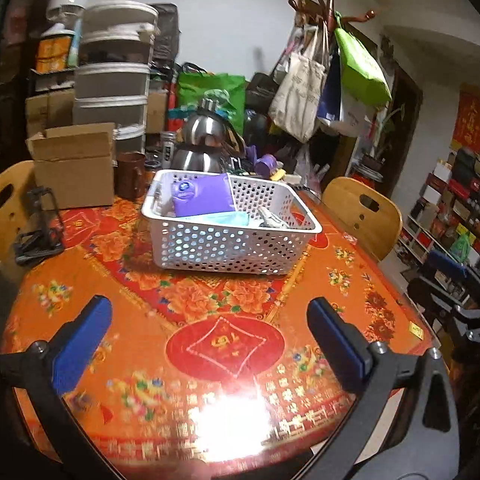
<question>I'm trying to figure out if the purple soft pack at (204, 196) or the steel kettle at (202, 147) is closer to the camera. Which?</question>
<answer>the purple soft pack</answer>
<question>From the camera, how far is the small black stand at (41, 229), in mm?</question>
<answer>385 millimetres</answer>
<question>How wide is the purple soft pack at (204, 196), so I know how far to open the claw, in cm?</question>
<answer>11.7 centimetres</answer>
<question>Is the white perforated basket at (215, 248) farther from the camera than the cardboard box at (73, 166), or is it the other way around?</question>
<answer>the cardboard box</answer>
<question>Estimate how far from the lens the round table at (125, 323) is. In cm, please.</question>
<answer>31.5 centimetres</answer>
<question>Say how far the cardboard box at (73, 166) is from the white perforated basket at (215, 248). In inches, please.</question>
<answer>15.7 inches</answer>
